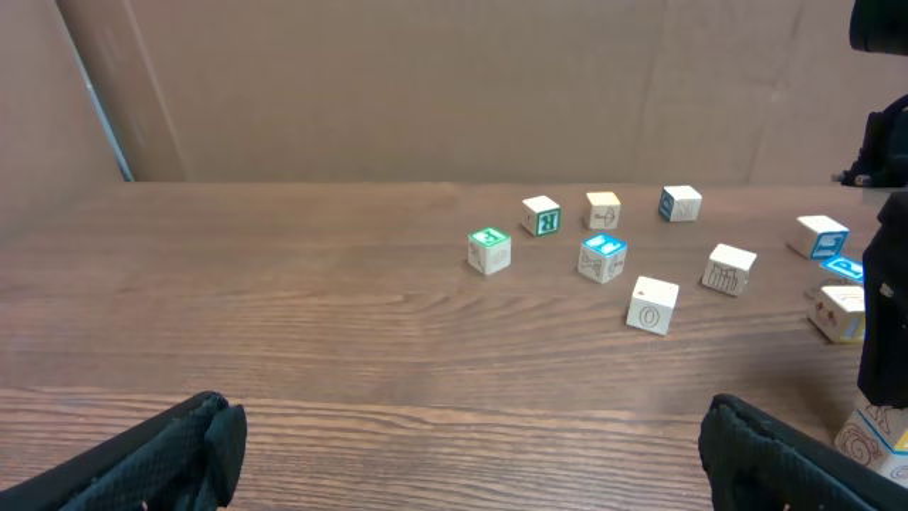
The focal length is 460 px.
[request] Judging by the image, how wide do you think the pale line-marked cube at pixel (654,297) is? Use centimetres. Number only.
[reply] 3.0
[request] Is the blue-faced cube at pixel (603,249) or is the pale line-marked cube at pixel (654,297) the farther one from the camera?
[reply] blue-faced cube
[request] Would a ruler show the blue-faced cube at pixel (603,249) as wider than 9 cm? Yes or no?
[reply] No
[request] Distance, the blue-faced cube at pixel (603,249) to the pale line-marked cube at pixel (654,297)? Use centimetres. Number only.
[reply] 7.2
